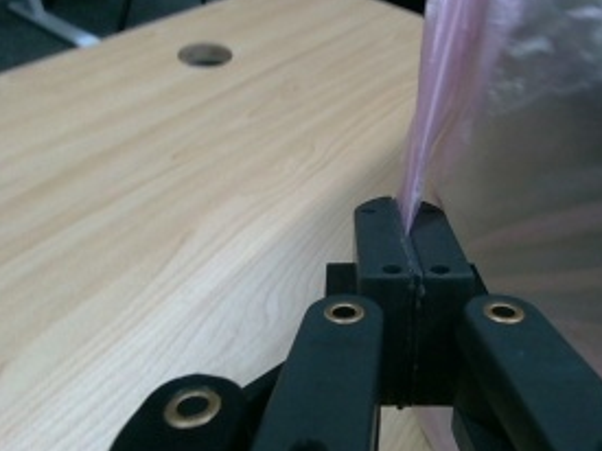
Tell me how far into the scene the surface at 95,178 sits, measured from the camera. (Unit: centimeters) Round it.

33 cm

Please report the distance between the lens and the surface at 449,290. (Unit: centimeters) Round it.

8 cm

For this image, determine the depth of the surface at 427,331. (Unit: centimeters) Round it.

8 cm

what depth is the surface at 12,233 at
(Unit: centimeters) Round it.

29 cm

From the camera, how far is the surface at 430,211? (Unit: centimeters) Round it.

11 cm

